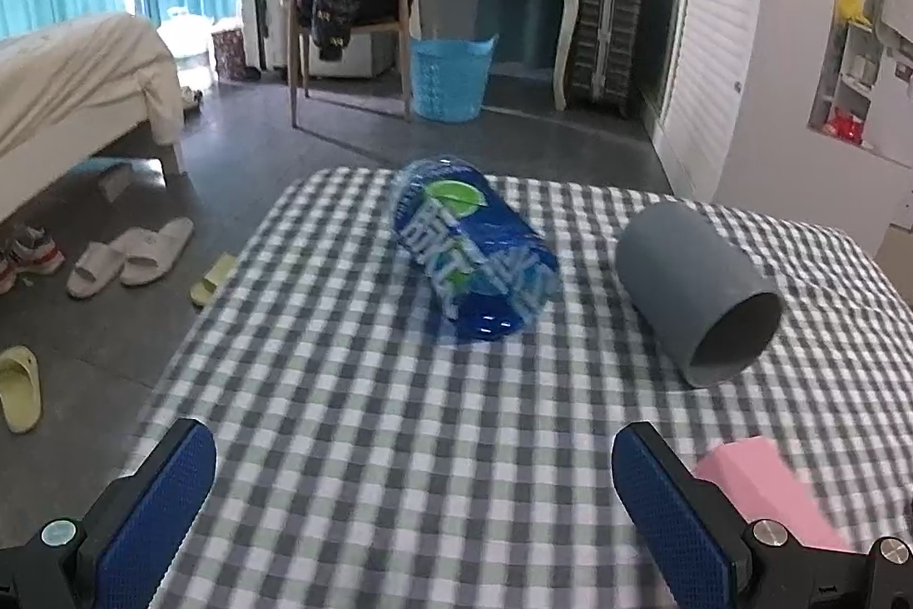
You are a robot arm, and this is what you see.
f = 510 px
To fill a windowsill from end to end, which would you need a smaller number of, the bottle at <488, 267> or the blue laundry basket at <447, 67>?
Options: the bottle | the blue laundry basket
the blue laundry basket
If a slot were cut just big enough for the blue laundry basket at <447, 67> to pass through lying flat, could the bottle at <488, 267> also pass through it?
Options: yes | no
yes
